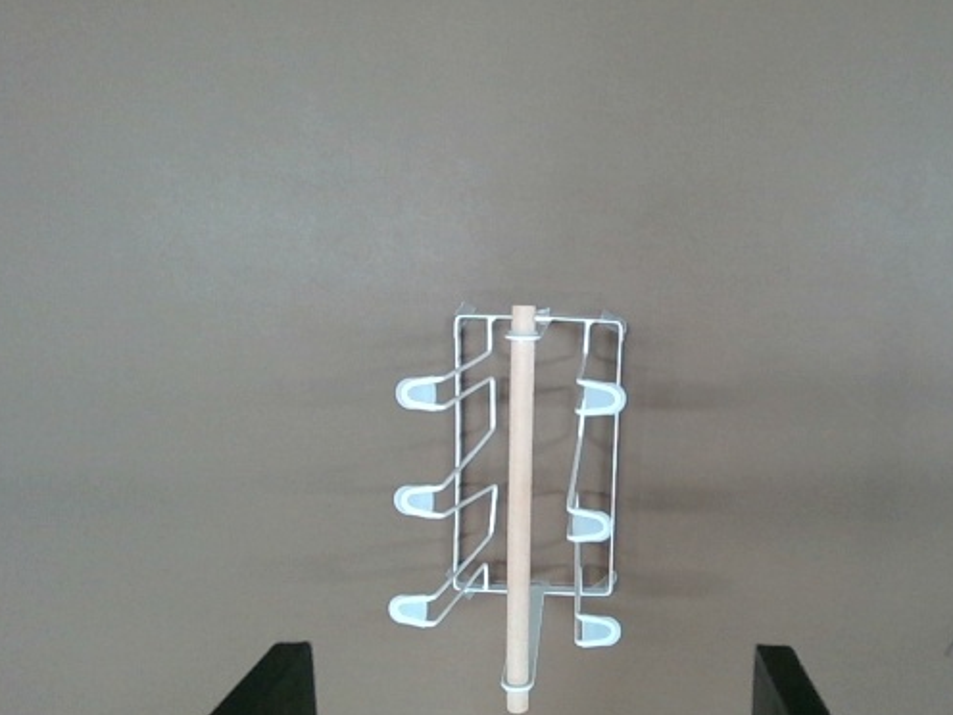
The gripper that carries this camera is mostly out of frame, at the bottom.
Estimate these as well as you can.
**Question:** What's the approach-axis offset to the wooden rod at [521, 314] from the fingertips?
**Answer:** Approx. 10.5 inches.

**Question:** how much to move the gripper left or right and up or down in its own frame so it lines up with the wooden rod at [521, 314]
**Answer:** Left 0.9 inches, then up 3.6 inches.

